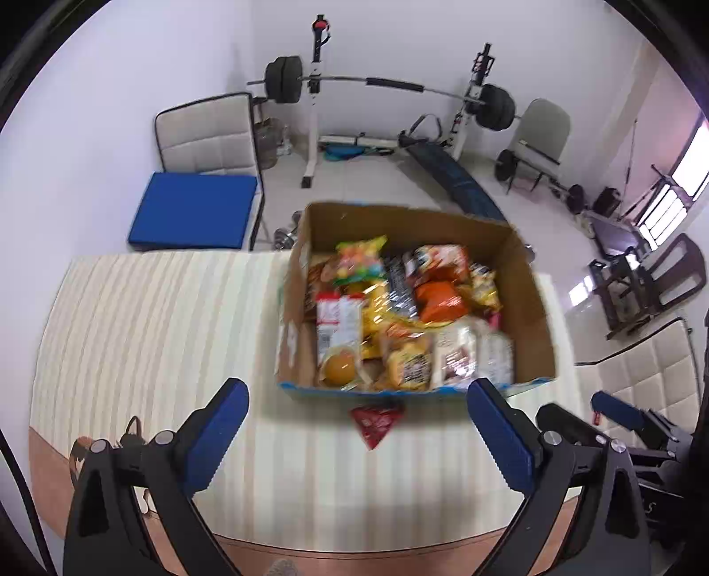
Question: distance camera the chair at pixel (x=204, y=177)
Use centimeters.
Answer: 77.3 cm

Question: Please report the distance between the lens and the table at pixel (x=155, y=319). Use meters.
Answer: 0.369 m

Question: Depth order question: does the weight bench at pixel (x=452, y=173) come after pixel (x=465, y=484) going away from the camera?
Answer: yes

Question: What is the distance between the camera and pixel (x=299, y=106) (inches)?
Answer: 60.7 in

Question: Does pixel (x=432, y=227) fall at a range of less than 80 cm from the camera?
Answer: yes

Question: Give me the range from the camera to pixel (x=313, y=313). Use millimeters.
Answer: 377 mm

